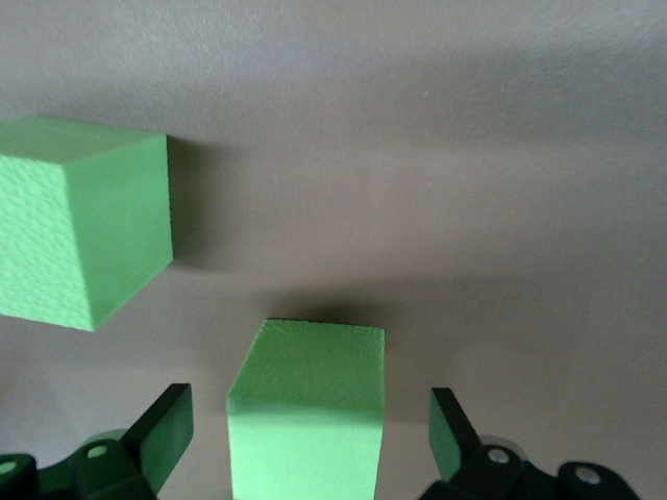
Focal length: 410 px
| depth at the spot at pixel (x=181, y=32) | 15.1 cm. |
| nearer the camera, the spot at pixel (x=320, y=17) or the spot at pixel (x=428, y=390) | The spot at pixel (x=320, y=17). |
| nearer of the spot at pixel (x=503, y=409) and the spot at pixel (x=354, y=388) | The spot at pixel (x=354, y=388). |
| the spot at pixel (x=540, y=332) distance to camera | 18.9 cm. |
| Euclidean distance the spot at pixel (x=125, y=338) to the spot at pixel (x=428, y=390) | 16.3 cm. |
| d(the spot at pixel (x=320, y=17), the spot at pixel (x=354, y=388)) | 13.7 cm. |
